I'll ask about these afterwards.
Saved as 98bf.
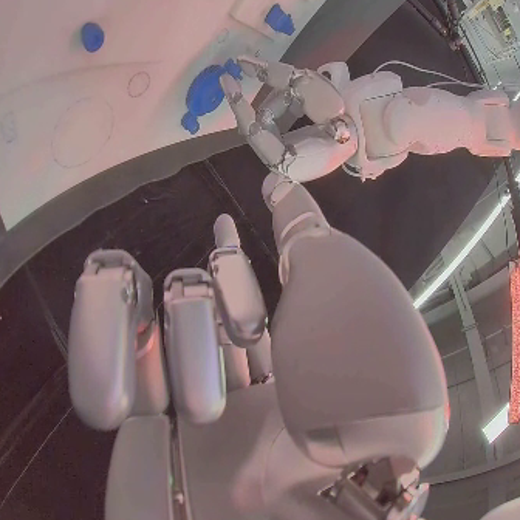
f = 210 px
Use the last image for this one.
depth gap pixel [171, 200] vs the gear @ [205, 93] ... 24.7 in
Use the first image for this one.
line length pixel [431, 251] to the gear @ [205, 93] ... 40.2 in
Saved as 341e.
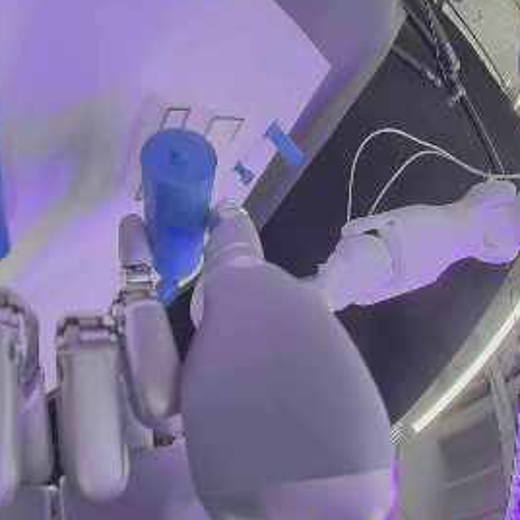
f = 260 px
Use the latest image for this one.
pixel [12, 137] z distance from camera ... 2.5 in
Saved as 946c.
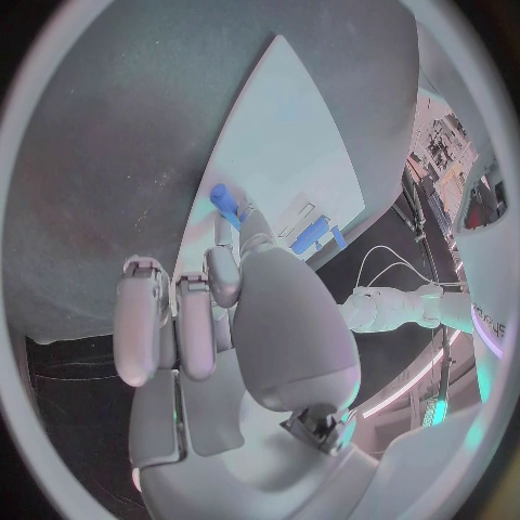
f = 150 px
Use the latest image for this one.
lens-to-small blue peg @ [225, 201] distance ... 4.4 in
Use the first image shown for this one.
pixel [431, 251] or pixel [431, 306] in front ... pixel [431, 251]
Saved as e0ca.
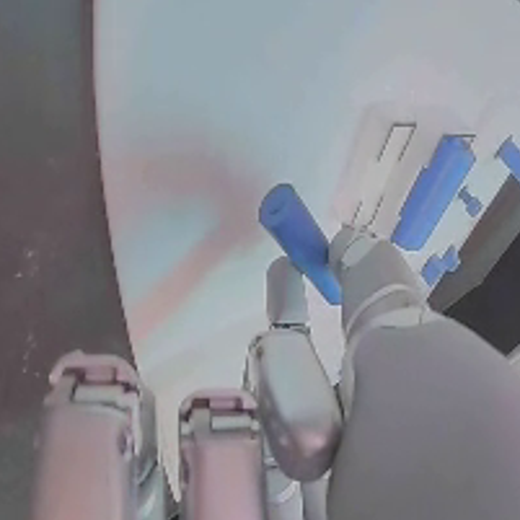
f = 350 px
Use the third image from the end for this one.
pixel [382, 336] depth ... 36.9 in
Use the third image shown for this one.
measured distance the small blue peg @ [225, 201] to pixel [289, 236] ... 4.6 in
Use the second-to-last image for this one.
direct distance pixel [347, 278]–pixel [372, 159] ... 26.2 in
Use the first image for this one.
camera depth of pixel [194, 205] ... 36.0 in
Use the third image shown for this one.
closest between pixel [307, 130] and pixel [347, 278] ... pixel [307, 130]
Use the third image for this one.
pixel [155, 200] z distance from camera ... 3.6 in
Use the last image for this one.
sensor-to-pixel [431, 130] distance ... 6.3 in
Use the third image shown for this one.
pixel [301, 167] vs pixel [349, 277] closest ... pixel [301, 167]
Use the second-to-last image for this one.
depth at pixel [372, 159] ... 6.4 in
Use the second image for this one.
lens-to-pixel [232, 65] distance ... 6.2 in
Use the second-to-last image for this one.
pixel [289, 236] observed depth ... 8.0 in
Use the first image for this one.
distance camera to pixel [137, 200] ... 29.7 in
